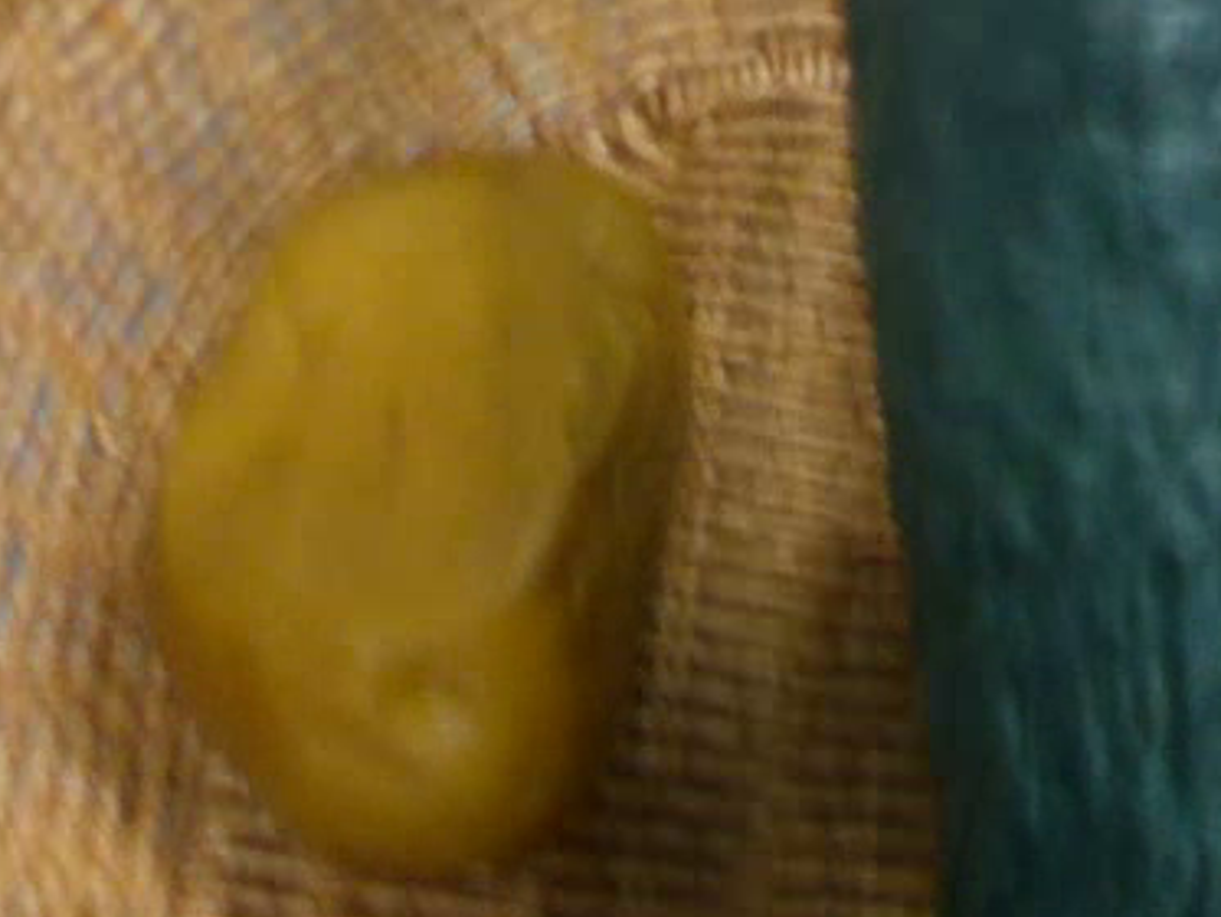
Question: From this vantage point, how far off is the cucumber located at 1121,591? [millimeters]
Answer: About 136 millimeters.

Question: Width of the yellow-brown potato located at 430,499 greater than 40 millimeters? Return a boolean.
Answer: True

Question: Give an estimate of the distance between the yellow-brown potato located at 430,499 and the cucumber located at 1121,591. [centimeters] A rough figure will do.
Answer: About 10 centimeters.

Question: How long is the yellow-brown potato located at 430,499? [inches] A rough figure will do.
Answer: About 3 inches.

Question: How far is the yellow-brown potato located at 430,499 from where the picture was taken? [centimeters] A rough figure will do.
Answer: About 21 centimeters.

